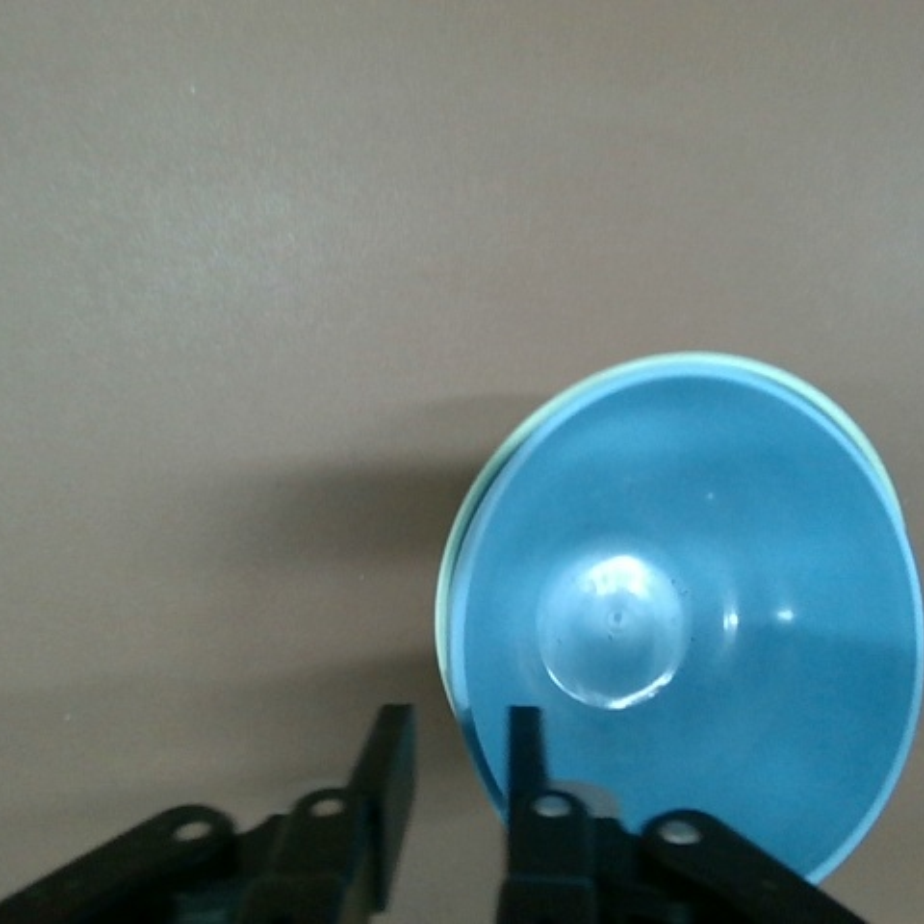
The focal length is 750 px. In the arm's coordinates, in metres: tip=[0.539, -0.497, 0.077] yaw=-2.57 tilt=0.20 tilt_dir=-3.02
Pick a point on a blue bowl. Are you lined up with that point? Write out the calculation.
Blue bowl: pixel (678, 568)
Going straight down, the gripper lands at: (459, 752)
Gap right in the picture ≈ 0.070 m
Gap up in the picture ≈ 0.024 m
Picture right, in the arm's axes = (cos(yaw), sin(yaw)) = (cos(-2.57), sin(-2.57)) = (-0.841, -0.541)
Picture up, in the arm's axes = (-sin(yaw), cos(yaw)) = (0.541, -0.841)
Move = gap right × picture right + gap up × picture up = 0.070 × (-0.841, -0.541) + 0.024 × (0.541, -0.841) = (-0.046, -0.058) m
New position = tip + move = (0.539, -0.497) + (-0.046, -0.058) = (0.493, -0.555) m
Length of the move = √((-0.046)² + (-0.058)²) = 0.074 m
Lined up (within 0.02 m)? 0.074 ≥ 0.02, so no
